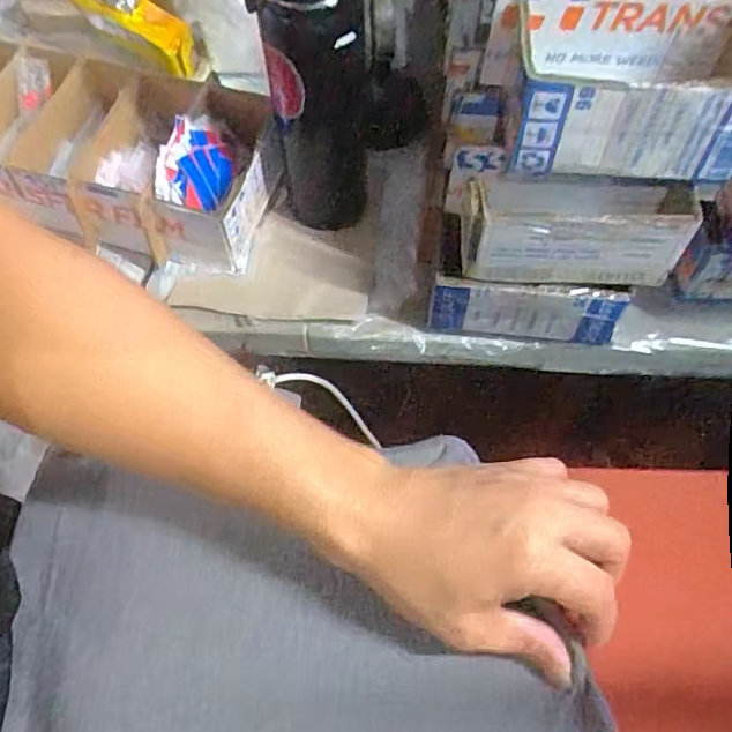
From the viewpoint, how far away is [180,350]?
0.975ft

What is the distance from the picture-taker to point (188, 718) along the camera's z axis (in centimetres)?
30.5

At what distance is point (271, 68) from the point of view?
500mm

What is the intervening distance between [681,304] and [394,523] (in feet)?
1.346

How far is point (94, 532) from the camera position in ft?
1.182

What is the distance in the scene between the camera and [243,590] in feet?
1.090

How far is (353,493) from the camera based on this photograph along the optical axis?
0.978 feet

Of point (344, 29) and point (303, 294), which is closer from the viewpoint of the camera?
point (344, 29)

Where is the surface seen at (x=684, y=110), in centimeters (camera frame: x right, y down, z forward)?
(19.2, -15.4, 38.9)

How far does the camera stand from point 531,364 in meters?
0.587

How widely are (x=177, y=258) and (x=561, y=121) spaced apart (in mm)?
376

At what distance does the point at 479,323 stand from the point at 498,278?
0.204ft

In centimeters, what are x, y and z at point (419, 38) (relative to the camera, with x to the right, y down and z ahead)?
(5.9, -36.2, 71.4)

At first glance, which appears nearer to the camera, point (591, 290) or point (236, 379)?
point (236, 379)

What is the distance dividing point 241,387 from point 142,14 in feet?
1.939

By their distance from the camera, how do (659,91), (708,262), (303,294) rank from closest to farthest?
(659,91) < (708,262) < (303,294)

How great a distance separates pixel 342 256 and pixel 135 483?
0.327 meters

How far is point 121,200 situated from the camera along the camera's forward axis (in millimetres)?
573

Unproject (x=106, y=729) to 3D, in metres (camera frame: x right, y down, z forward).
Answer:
(-0.123, 0.172, 0.305)

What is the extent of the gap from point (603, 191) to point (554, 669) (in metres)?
0.340

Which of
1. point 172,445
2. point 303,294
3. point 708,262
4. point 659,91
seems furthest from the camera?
point 303,294

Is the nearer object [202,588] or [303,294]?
[202,588]

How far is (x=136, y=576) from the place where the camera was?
1.118 feet
